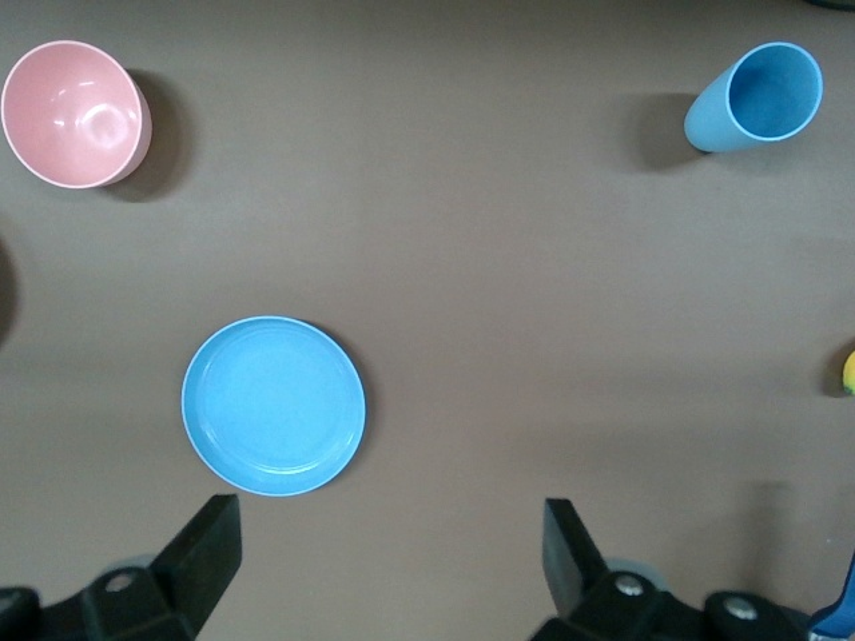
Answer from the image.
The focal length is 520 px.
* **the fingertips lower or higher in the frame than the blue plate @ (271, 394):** Lower.
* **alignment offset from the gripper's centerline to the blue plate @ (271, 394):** 0.16m left, 0.07m down.
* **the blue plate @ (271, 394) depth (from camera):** 0.57m.
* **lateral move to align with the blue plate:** 0.16m left.
